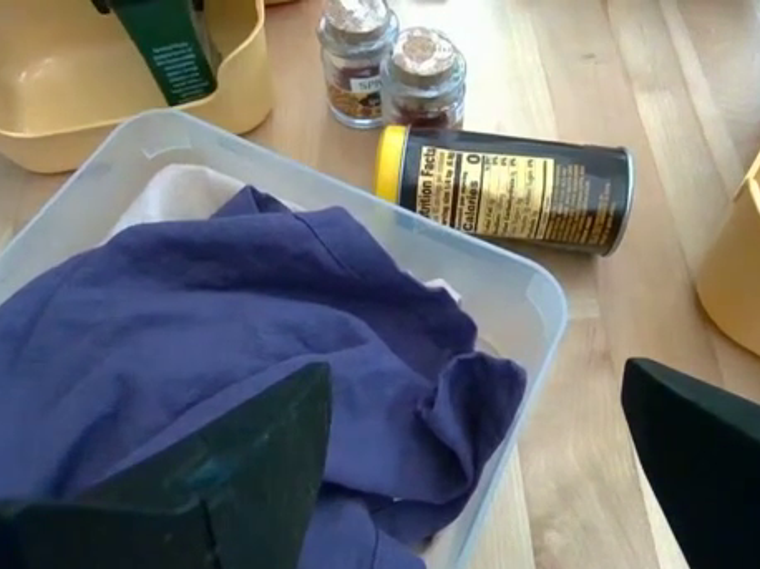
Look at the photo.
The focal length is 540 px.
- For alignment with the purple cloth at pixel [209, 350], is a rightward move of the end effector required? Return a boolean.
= false
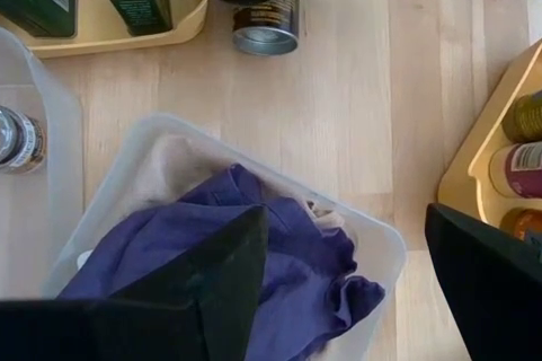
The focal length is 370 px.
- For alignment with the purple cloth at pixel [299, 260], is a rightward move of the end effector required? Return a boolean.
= false
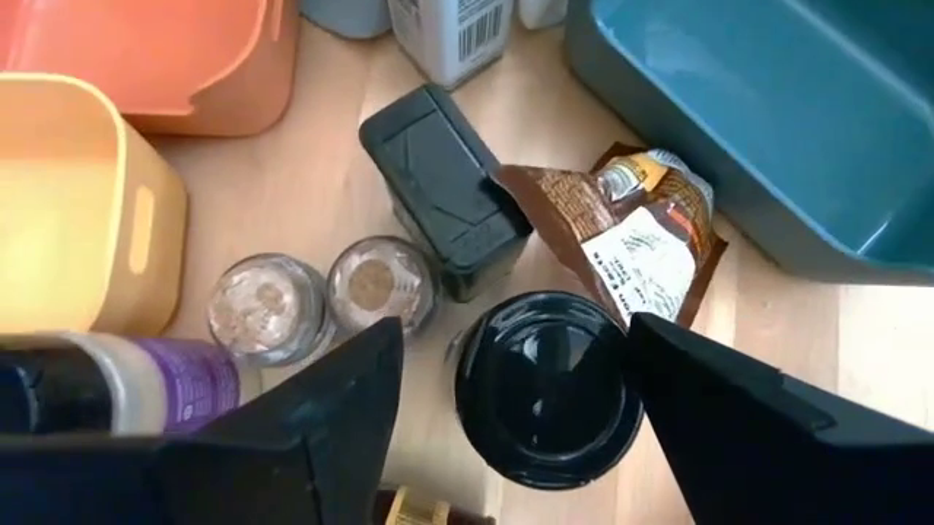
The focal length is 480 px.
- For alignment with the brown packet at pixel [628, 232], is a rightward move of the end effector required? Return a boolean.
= true
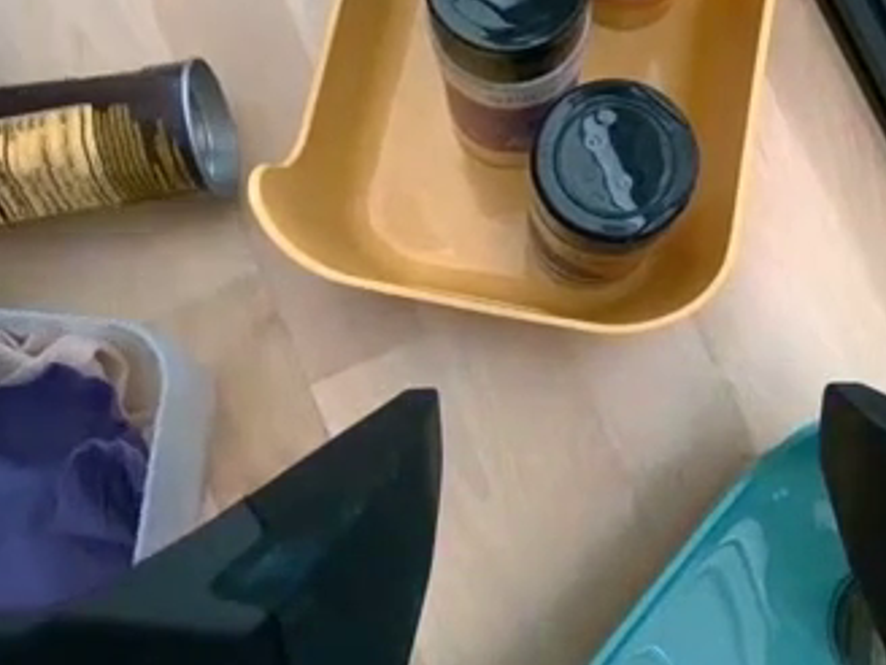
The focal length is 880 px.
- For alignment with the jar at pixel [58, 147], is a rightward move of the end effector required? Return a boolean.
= false
